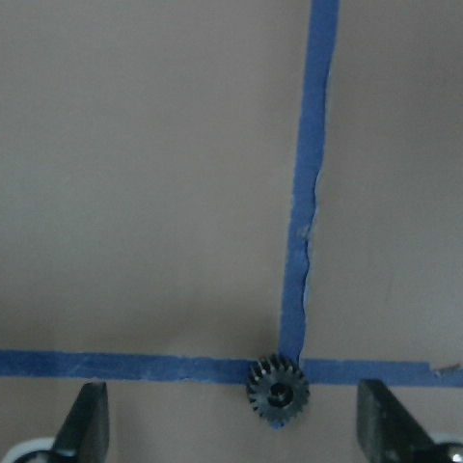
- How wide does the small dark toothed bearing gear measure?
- Roughly 0.02 m
